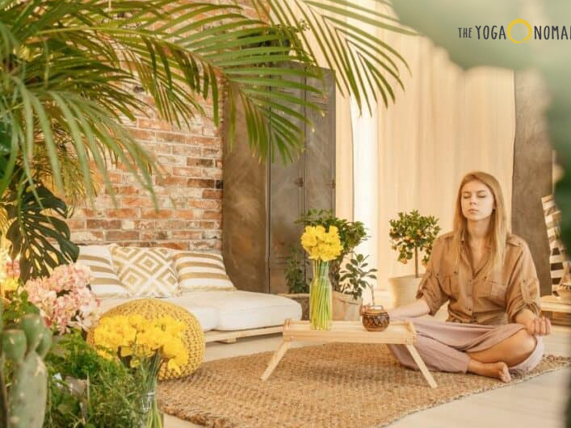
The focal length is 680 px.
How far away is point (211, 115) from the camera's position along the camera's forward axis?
579 centimetres

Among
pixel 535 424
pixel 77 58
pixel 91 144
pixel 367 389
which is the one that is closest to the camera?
pixel 91 144

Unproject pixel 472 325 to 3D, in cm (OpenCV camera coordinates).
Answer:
(94, 57, 346)

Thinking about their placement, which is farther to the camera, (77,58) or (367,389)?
(367,389)

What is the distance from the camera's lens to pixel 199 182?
5.58m

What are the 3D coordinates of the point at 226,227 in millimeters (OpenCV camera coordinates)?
(-499, 113, 5744)

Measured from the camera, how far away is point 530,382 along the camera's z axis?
3316 mm

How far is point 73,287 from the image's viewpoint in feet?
5.19

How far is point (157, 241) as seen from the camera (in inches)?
211

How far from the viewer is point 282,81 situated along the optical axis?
1.38 metres

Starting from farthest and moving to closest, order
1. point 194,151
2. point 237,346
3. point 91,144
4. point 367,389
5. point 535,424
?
point 194,151, point 237,346, point 367,389, point 535,424, point 91,144

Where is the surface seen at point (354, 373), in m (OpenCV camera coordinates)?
(0.36, 0.82, 3.50)

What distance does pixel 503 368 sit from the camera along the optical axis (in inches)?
129

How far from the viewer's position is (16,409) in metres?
0.66

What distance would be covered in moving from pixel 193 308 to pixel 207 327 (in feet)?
0.52

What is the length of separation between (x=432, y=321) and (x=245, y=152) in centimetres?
256

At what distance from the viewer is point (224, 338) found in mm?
4359

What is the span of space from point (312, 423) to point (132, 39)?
5.41 feet

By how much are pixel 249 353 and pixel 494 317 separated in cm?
144

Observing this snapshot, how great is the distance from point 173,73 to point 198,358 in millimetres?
2066

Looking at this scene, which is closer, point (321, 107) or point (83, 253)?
point (83, 253)

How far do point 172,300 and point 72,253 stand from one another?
2.13 metres
